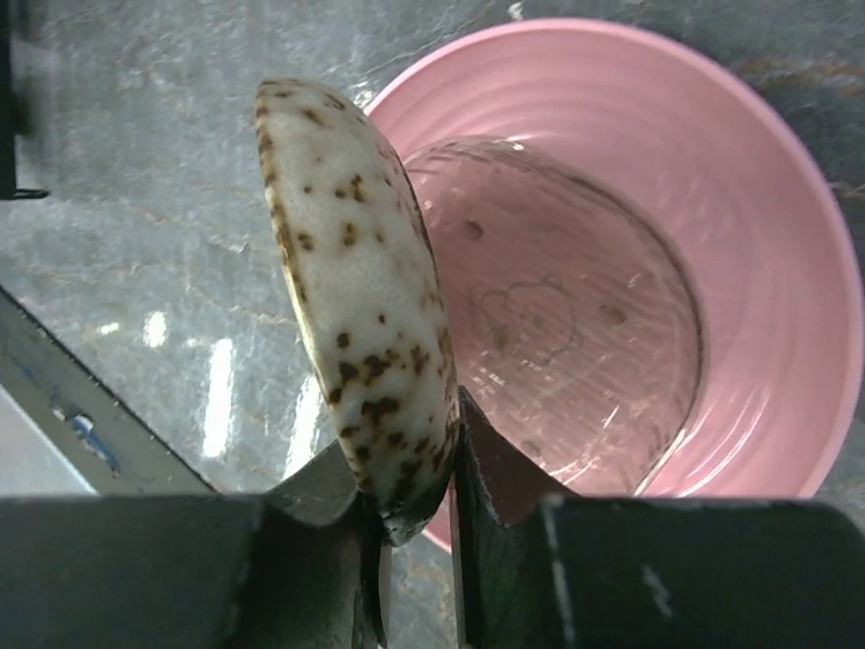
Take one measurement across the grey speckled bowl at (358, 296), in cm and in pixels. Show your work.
Real size ≈ 7.4 cm
Opposite edges: (310, 82), (425, 522)
Size in the image = √((425 − 310)² + (522 − 82)²) = 455 px
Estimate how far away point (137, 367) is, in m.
0.402
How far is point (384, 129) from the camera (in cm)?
20.1
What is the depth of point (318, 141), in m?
0.069
